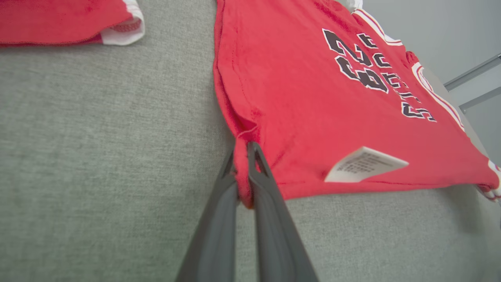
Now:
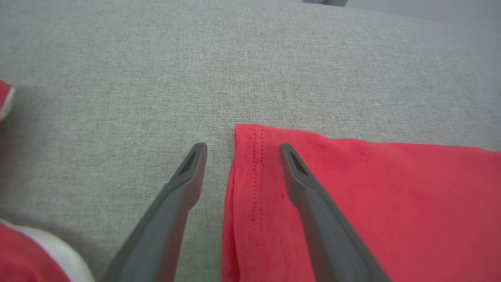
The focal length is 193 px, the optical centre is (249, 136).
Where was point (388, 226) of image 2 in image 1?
[301, 44]
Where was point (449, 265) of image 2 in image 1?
[334, 69]
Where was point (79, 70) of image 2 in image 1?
out of view
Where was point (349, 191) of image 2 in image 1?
[282, 26]
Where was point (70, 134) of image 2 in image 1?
out of view
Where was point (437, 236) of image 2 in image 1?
[327, 58]
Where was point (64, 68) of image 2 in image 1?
out of view
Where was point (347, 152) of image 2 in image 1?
[281, 13]
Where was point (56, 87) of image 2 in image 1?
out of view
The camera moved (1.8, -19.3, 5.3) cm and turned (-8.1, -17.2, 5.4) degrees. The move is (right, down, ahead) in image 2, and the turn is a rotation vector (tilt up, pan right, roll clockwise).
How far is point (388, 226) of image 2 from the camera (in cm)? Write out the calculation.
Match in image 1: (301, 44)
Lens distortion: small
Without the rotation = (301, 44) rotated by (8.1, 17.2, -5.4) degrees = (366, -18)
Disparity in y = -18 - 226 = -244 px
Pixels from centre = -18 - 136 = -154 px
Depth = (focal length * move down - pixels from centre * move ahead) / disparity = (193 * (-19.3) - (-154) * 5.3) / (-244) = (-3724.9 - (-816.2)) / (-244) = -2908.7 / (-244) = 11.9 cm
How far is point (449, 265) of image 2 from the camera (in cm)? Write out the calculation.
Match in image 1: (334, 69)
Lens distortion: too large to triangulate
Estimated depth ≈ 11.0 cm
